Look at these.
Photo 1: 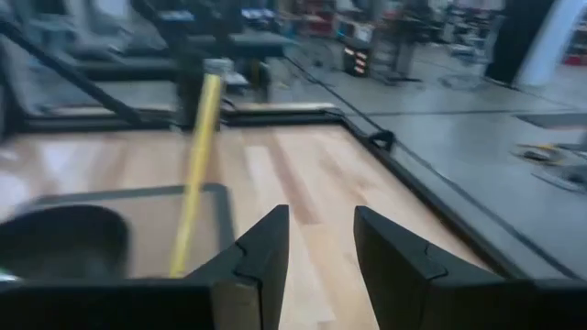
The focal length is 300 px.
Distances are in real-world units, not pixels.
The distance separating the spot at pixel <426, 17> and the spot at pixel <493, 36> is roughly 1.37 meters.
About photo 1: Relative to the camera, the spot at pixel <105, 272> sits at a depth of 0.32 meters.
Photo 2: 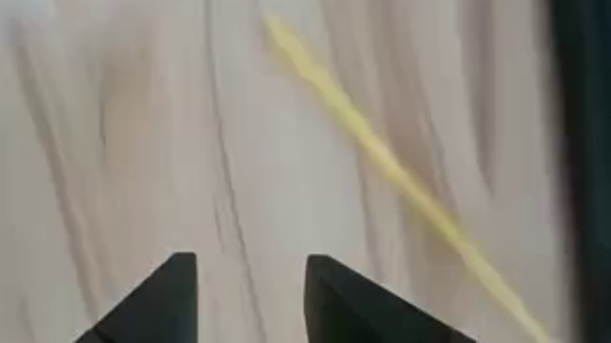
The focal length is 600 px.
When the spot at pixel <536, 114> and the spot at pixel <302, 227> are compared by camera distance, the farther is the spot at pixel <536, 114>.
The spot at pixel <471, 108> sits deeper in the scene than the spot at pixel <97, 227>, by 0.07 meters.
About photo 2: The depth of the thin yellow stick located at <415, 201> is 0.30 meters.
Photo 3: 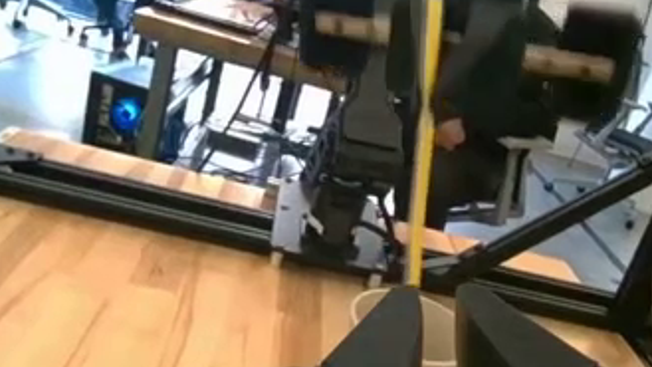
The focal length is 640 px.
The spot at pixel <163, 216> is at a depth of 0.68 meters.
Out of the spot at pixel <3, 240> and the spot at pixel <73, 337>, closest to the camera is the spot at pixel <73, 337>.
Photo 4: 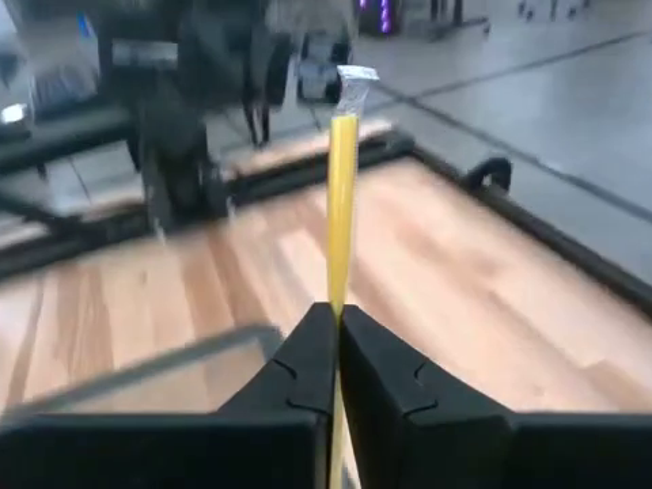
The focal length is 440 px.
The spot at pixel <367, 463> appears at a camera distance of 0.08 meters.
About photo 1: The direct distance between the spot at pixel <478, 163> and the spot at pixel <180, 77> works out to 2.90 meters.
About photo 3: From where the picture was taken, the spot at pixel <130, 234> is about 0.66 meters away.
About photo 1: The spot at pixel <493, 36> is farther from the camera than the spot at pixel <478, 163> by 2.28 meters.
